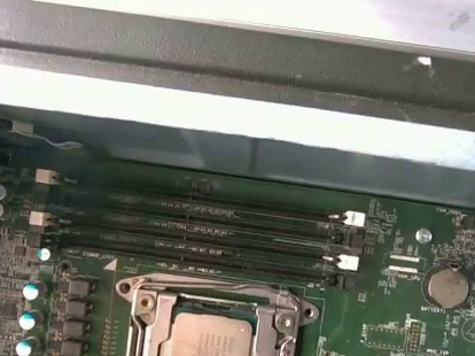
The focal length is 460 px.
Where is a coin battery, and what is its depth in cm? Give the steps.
Position in the image: (445, 286)
Edge pixels: (425, 287), (469, 287)
Size in pixels = 469 - 425 = 44 px
Actual size ≈ 2.2 cm
Depth = focal length * actual size / size in pixels = 460 * 2.2 / 44 = 23.0 cm
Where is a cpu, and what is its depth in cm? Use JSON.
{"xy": [210, 349], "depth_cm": 22.6}
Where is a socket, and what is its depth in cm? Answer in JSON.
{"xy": [146, 319], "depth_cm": 23.1}
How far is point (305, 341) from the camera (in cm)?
23.4
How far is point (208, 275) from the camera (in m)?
0.233
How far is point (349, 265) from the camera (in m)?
0.215
